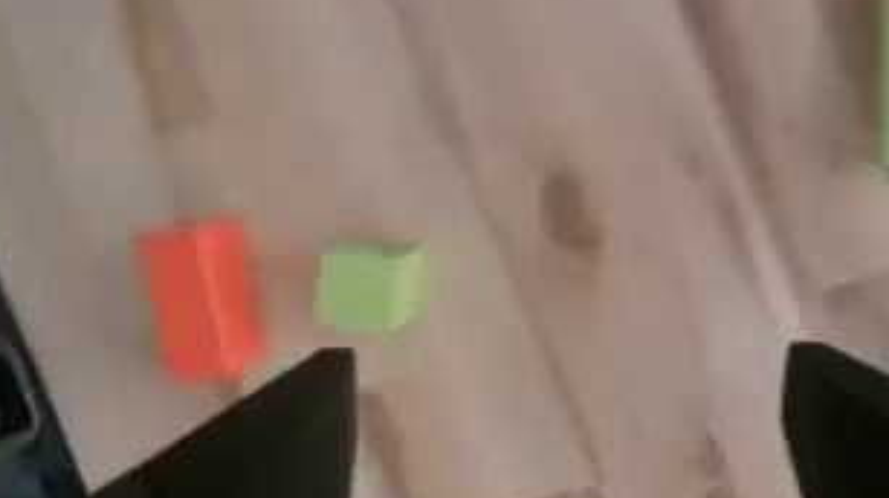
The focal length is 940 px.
**Question:** If a spotlight sweeping sideways lit the red-orange cube at [195, 259] first and then the lime green bar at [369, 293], which way was it moving, left or right?
**Answer:** right

**Question:** If the red-orange cube at [195, 259] is dragged toward the lime green bar, which side of the red-orange cube at [195, 259] leads, right or left?
**Answer:** right

